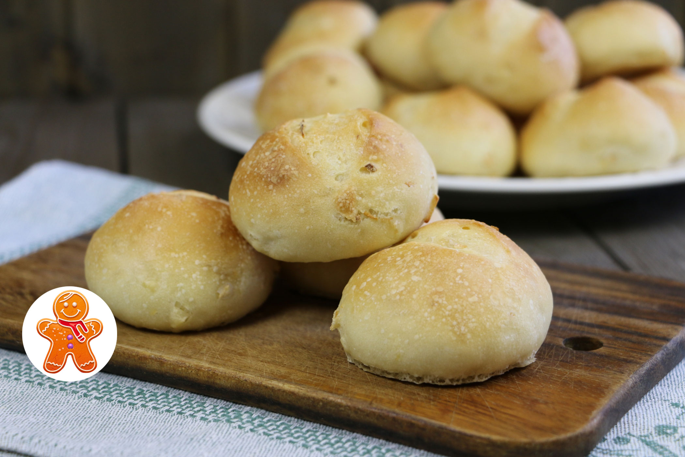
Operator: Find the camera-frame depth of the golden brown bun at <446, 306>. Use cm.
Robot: 38.8
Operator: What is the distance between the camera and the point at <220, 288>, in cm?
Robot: 43.1
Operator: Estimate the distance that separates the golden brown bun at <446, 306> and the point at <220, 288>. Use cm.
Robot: 9.4
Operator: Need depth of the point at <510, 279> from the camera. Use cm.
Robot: 39.8
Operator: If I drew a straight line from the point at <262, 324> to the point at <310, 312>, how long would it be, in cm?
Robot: 2.3
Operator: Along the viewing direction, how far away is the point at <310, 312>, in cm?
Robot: 45.5
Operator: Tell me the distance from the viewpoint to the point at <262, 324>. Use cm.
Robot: 44.2
